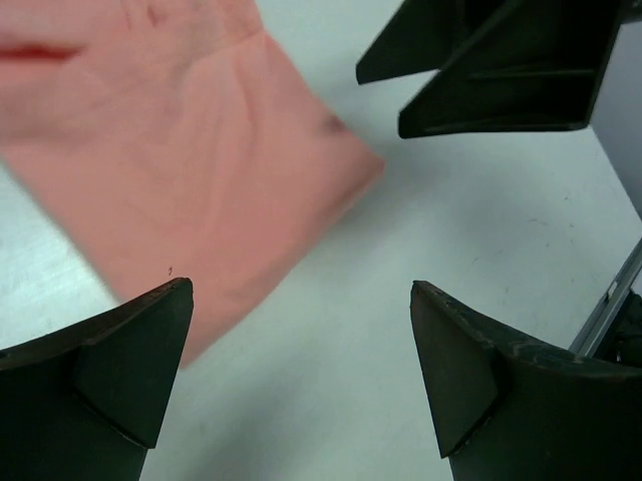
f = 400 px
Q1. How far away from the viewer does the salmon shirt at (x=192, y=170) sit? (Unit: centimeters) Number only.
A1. 28.5

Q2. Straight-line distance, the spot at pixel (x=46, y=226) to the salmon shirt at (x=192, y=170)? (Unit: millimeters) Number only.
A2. 98

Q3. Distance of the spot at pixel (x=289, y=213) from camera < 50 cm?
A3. yes

